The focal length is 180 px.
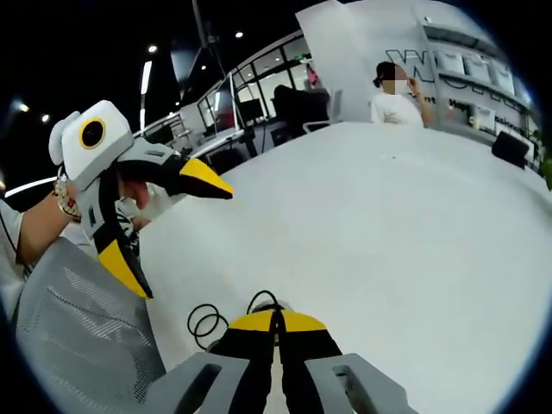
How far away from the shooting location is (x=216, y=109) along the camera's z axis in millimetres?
753

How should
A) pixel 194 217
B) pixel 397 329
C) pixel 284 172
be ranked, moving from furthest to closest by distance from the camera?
pixel 284 172 → pixel 194 217 → pixel 397 329

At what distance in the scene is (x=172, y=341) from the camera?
5.85 inches

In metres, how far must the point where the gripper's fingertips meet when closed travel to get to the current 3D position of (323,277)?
0.072

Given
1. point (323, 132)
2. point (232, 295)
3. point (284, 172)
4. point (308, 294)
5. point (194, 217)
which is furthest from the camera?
point (323, 132)

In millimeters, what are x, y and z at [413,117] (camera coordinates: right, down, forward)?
(909, -689, 833)

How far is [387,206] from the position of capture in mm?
243

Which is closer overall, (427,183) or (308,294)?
(308,294)

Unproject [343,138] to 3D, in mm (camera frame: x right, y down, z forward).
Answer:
(244, -305, 605)

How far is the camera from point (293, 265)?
0.678 feet

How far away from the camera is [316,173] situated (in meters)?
0.392

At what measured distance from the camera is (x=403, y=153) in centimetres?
39.7

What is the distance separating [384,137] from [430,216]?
480mm

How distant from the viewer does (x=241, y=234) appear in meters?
0.281

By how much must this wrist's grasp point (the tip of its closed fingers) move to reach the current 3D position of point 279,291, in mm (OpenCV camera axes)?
(-2, 13, 57)

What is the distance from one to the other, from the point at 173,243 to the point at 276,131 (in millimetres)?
1910

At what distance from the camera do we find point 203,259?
10.02 inches

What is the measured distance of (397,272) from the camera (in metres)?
0.157

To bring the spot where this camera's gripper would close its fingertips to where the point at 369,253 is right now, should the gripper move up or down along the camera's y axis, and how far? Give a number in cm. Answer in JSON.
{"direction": "up", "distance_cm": 2.4}

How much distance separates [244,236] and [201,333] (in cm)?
15.6

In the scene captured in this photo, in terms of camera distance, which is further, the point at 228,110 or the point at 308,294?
the point at 228,110

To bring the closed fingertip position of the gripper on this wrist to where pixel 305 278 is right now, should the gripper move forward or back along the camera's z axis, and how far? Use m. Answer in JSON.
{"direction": "forward", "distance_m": 0.063}

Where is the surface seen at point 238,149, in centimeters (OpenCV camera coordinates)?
(-47.9, -84.5, 204.6)

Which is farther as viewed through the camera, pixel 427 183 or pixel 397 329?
pixel 427 183

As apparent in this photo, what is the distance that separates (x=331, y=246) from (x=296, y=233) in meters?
0.055

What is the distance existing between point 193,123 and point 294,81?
117.13 inches
